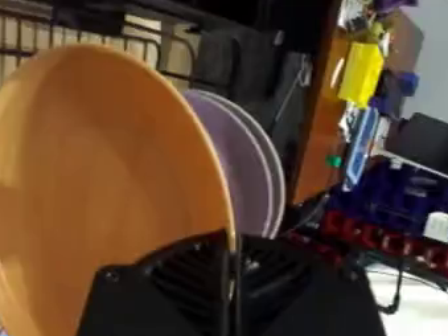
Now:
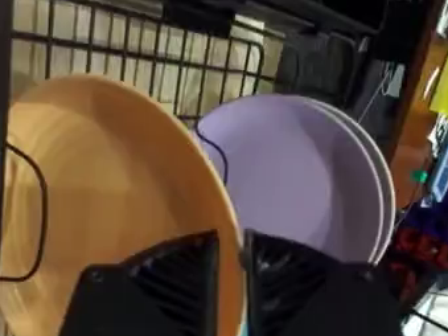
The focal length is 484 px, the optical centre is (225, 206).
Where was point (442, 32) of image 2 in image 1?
[343, 25]
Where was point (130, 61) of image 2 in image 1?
[24, 60]
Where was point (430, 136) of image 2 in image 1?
[341, 123]
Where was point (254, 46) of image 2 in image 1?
[150, 44]
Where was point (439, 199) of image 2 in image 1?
[355, 182]
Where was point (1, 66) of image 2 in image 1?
out of view
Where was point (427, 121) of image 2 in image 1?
[337, 108]
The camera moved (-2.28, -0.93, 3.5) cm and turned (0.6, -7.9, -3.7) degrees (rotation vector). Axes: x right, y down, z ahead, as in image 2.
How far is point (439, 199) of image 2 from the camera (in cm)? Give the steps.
In image 1: (355, 182)
Lens distortion: small
Without the rotation = (355, 182) rotated by (-0.6, 7.9, 3.7) degrees = (431, 197)
Parallax in x = 431 - 439 = -8 px, too small to triangulate
Depth ≈ 180.6 cm
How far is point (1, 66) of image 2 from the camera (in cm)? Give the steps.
In image 1: out of view, so can't triangulate
Depth ≈ 16.8 cm
